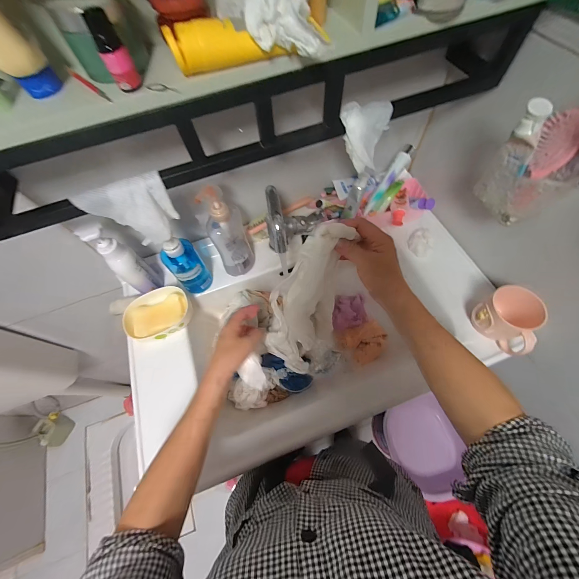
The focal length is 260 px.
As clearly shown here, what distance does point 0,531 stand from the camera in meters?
1.042

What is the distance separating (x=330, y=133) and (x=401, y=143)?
0.324 meters

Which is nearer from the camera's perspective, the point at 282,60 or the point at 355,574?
the point at 355,574

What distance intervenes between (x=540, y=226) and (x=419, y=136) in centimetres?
32.0

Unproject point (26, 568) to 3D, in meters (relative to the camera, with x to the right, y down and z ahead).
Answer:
(-1.123, 1.190, 1.105)

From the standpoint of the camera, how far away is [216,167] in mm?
374

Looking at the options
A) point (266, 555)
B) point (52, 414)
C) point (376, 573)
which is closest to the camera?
point (376, 573)

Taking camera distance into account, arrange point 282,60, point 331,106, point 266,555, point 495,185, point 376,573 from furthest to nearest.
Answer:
1. point 495,185
2. point 331,106
3. point 282,60
4. point 266,555
5. point 376,573

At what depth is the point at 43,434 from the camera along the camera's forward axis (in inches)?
48.09

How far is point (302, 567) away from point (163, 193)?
0.441m

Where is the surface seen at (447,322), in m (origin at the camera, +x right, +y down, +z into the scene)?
(0.342, 0.072, 0.558)

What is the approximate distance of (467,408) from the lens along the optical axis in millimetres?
282

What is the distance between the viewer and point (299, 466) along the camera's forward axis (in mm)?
434

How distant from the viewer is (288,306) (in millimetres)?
453

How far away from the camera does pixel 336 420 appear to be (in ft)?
1.599

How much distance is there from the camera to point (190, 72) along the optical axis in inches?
10.65

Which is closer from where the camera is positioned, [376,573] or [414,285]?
[376,573]

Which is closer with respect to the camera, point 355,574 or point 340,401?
point 355,574

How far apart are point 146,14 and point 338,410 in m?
0.630

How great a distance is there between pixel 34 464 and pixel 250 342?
1.491 meters

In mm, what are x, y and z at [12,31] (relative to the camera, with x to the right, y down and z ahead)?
(-254, -237, 237)

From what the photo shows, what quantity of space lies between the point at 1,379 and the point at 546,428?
1269 mm

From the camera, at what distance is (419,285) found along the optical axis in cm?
61.1
